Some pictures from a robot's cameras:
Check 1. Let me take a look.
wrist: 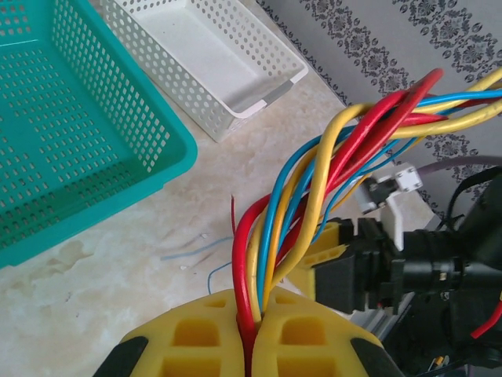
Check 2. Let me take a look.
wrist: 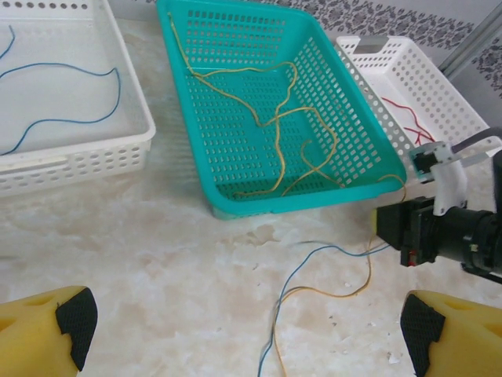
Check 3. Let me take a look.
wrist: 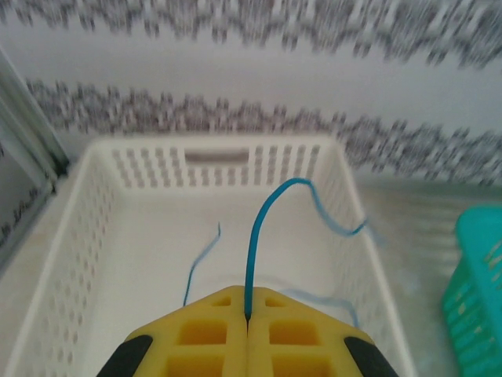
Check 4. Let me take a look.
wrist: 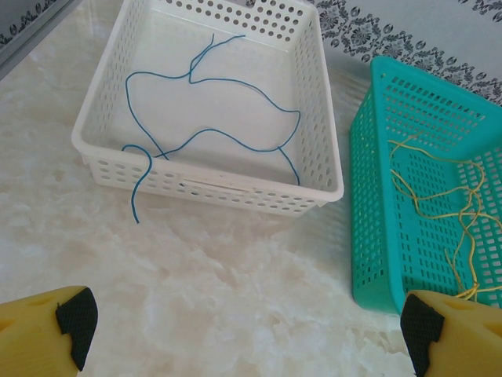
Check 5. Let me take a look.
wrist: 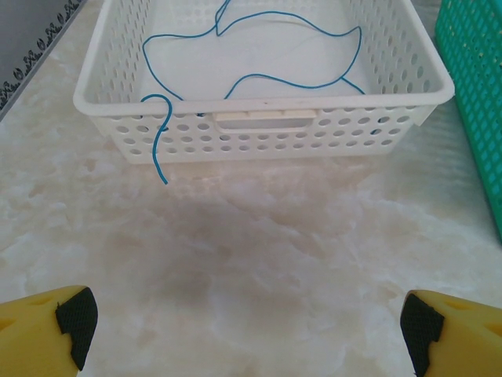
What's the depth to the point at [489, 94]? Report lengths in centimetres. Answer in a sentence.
It's about 24.0 centimeters away.
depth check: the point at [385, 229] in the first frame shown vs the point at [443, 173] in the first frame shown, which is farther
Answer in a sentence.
The point at [443, 173] in the first frame shown is further.
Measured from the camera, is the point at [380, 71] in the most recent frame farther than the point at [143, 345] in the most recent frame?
Yes.
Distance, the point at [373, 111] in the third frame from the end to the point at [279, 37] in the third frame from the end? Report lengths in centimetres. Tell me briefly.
11.6 centimeters or so.
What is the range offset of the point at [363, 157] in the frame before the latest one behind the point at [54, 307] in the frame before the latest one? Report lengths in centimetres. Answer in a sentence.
It's 31.6 centimeters farther away.
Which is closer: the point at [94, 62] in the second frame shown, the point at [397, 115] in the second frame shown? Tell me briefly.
The point at [94, 62] in the second frame shown.
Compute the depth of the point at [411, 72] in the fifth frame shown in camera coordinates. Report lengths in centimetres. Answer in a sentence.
I'd estimate 24.1 centimeters.
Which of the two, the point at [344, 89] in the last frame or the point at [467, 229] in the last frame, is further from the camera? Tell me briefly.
The point at [344, 89] in the last frame, by depth.
